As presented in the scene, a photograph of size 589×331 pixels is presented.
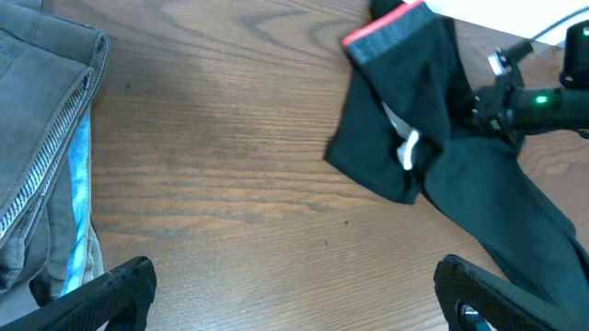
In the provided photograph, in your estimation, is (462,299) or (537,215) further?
(537,215)

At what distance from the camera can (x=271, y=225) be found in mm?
325

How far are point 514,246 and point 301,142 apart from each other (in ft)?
1.365

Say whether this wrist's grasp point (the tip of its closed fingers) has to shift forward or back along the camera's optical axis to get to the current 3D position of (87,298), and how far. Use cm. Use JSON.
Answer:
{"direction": "back", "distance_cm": 3.0}

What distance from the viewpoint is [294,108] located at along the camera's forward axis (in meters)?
0.379

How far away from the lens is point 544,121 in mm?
381

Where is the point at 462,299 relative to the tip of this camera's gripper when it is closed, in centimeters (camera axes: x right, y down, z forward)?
(4.7, 0.3, -1.3)

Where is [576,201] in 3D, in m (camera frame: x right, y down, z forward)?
(0.599, 0.077, 0.634)

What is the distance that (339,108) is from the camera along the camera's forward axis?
41.2 cm

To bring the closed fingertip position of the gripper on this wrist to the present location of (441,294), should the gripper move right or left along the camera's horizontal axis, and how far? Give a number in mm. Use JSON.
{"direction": "right", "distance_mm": 46}

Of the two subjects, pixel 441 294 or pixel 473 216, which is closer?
pixel 441 294

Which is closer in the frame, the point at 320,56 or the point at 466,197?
the point at 320,56

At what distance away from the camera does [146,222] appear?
273 mm

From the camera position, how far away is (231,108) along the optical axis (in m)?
0.340

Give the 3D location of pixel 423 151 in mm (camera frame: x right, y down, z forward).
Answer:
(189, -22, 447)

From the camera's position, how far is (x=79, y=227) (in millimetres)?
232

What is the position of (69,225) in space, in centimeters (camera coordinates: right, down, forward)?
(-17.1, 4.5, 22.2)

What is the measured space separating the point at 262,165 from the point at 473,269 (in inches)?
10.82

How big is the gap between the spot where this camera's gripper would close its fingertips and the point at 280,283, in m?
0.236

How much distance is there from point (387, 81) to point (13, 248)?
439 mm

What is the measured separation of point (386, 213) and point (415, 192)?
6.5 cm

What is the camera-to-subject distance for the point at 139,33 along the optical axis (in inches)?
12.40

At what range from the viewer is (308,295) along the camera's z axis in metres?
0.322

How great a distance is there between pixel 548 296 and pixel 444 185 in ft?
0.874

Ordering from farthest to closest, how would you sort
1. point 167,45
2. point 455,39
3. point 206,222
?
point 455,39, point 167,45, point 206,222

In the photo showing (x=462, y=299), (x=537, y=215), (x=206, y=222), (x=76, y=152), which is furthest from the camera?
(x=537, y=215)

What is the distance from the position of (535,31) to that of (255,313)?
0.897 meters
